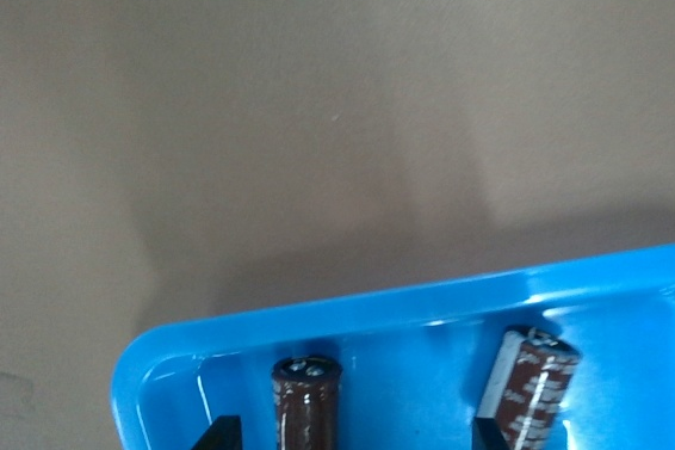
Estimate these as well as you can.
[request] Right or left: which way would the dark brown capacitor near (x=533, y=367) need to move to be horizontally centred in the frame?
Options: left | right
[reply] left
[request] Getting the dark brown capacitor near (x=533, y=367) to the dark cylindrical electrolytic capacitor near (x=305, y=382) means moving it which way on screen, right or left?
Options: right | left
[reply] left
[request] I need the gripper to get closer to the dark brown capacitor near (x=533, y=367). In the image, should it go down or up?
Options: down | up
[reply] up
